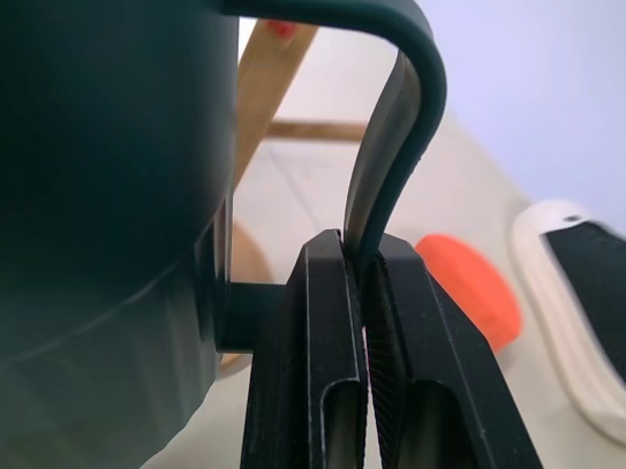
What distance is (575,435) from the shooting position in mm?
347

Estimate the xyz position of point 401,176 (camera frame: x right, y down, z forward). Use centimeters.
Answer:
(1.3, -0.8, 6.5)

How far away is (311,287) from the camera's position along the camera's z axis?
0.070m

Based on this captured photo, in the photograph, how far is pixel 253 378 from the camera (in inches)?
2.42

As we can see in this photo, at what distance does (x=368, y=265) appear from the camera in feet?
0.251

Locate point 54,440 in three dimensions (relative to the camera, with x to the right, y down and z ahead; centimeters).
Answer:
(-4.4, 3.5, 7.6)

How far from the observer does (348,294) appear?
69mm

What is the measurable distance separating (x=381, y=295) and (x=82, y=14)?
5.3 centimetres

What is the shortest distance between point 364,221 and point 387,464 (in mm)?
37

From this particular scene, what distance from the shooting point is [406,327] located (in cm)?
6.3

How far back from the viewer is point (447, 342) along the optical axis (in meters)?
0.063

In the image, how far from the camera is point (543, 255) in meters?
0.454

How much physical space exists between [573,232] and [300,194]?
0.276 m

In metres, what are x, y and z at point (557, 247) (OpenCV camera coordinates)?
(0.240, 0.012, 0.449)

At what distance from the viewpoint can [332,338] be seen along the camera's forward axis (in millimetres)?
62

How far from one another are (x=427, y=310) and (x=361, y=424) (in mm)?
18

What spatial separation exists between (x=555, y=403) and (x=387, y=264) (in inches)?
14.17
